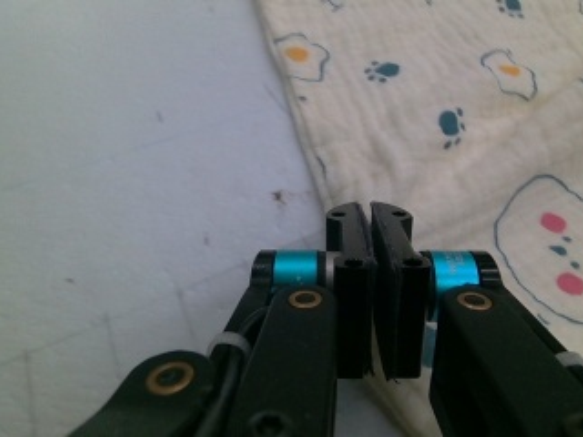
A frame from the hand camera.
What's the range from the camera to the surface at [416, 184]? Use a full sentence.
The surface at [416, 184] sits 124 mm from the camera.
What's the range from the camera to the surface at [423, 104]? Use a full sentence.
The surface at [423, 104] sits 156 mm from the camera.
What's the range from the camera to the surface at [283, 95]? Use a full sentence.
The surface at [283, 95] sits 158 mm from the camera.
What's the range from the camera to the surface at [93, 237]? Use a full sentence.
The surface at [93, 237] sits 125 mm from the camera.
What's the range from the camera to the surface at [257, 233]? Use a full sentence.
The surface at [257, 233] sits 125 mm from the camera.
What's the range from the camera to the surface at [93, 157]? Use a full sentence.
The surface at [93, 157] sits 142 mm from the camera.
